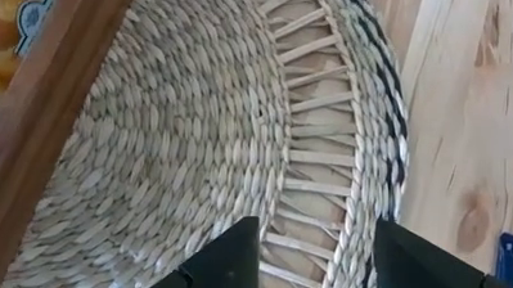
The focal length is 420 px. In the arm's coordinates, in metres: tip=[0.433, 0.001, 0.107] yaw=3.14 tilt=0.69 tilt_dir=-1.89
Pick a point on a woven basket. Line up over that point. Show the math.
Woven basket: pixel (241, 121)
Spot straight below the gripper: (262, 266)
Error right in the image ≈ -0.013 m
Error up in the image ≈ 0.069 m
Image right, in the arm's axes = (cos(yaw), sin(yaw)) = (cos(3.14), sin(3.14)) = (-1.000, 0.002)
Image up, in the arm's axes = (-sin(yaw), cos(yaw)) = (-0.002, -1.000)
Move = error right × image right + error up × image up = -0.013 × (-1.000, 0.002) + 0.069 × (-0.002, -1.000) = (0.013, -0.069) m
Target = tip + move = (0.433, 0.001) + (0.013, -0.069) = (0.446, -0.068) m
Length of the move = √(0.013² + (-0.069)²) = 0.070 m
Lined up to begin with (within 0.02 m)? 0.070 ≥ 0.02, so no
